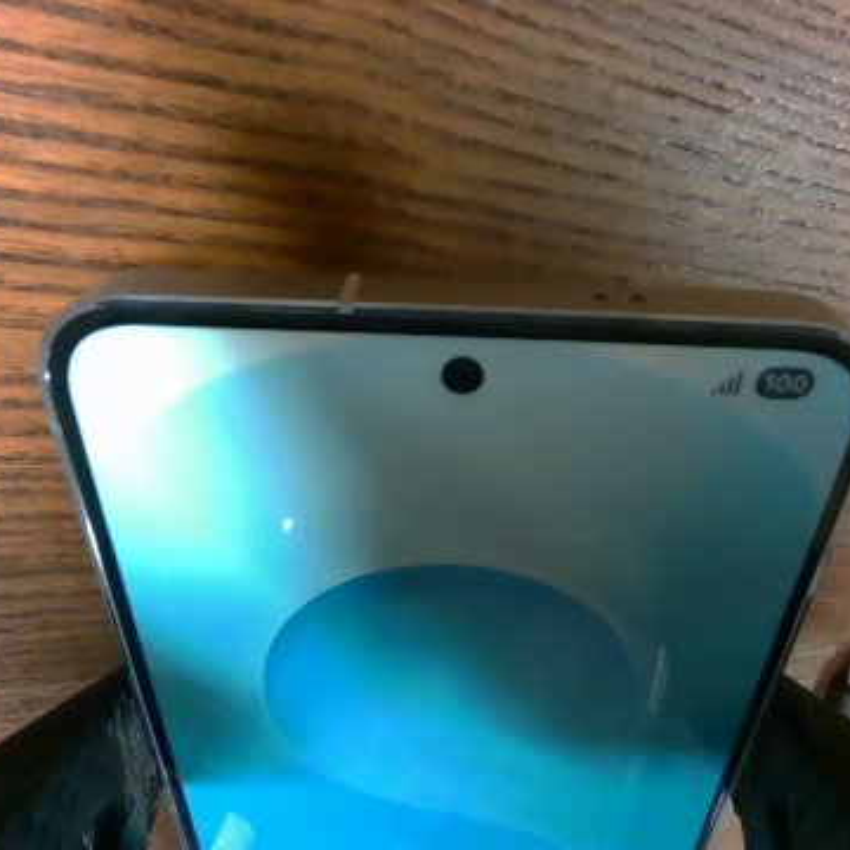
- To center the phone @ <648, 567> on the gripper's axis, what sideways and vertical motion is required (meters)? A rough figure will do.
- right by 0.02 metres, up by 0.03 metres
